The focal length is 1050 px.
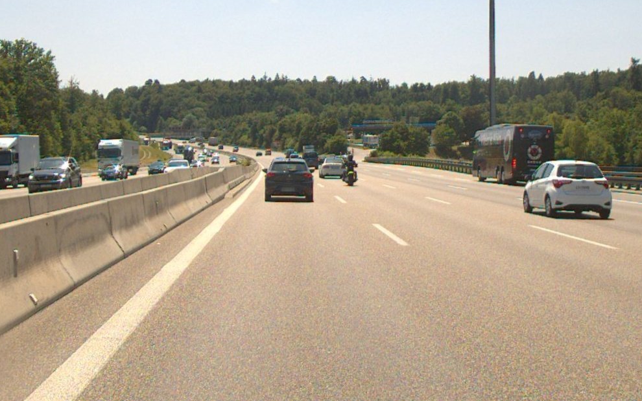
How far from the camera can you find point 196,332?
9.07 m

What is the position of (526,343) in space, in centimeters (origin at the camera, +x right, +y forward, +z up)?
(168, 867, -112)

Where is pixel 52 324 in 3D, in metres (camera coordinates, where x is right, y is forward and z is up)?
(-2.37, 9.30, -1.04)

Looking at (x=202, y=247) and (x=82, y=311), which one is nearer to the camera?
(x=82, y=311)

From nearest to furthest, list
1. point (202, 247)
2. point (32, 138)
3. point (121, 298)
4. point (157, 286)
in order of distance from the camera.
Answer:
point (121, 298), point (157, 286), point (202, 247), point (32, 138)

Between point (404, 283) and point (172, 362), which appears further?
point (404, 283)

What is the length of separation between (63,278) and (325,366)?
15.0ft

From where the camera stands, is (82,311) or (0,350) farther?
(82,311)

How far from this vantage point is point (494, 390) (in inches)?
272

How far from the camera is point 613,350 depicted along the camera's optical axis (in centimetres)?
847

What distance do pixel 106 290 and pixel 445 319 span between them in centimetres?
395

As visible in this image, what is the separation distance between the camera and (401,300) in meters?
11.3

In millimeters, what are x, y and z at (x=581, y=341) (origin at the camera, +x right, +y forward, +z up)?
(2166, 8800, -1119)

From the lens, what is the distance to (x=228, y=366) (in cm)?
766

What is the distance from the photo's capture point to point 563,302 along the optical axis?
11.3m

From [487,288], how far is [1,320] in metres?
5.91

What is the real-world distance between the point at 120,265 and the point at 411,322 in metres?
5.65

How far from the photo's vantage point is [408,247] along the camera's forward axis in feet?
58.3

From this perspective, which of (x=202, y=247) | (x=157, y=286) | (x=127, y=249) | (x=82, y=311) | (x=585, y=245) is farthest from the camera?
(x=585, y=245)

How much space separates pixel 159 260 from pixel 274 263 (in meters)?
1.65

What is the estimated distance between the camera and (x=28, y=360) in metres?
7.69

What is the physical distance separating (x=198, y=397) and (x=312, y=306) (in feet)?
13.5

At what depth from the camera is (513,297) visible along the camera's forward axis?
11.6 m
